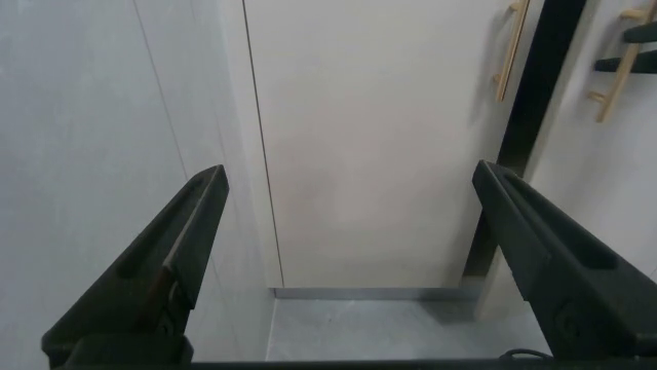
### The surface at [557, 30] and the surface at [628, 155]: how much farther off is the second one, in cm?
10

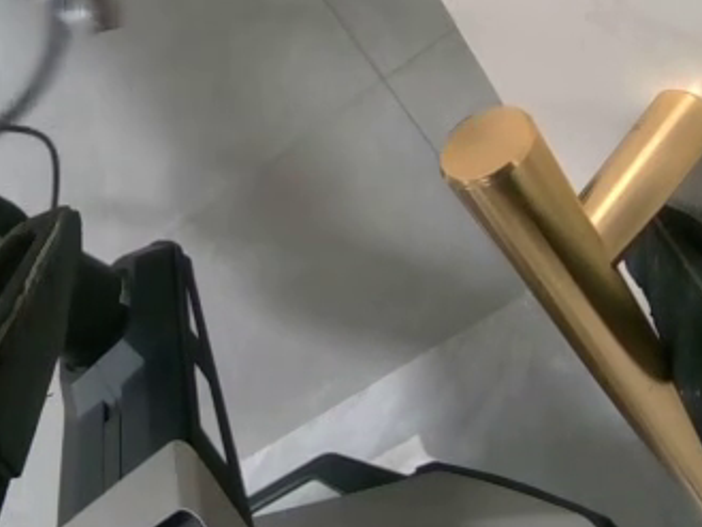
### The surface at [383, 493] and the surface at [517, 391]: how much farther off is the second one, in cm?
26

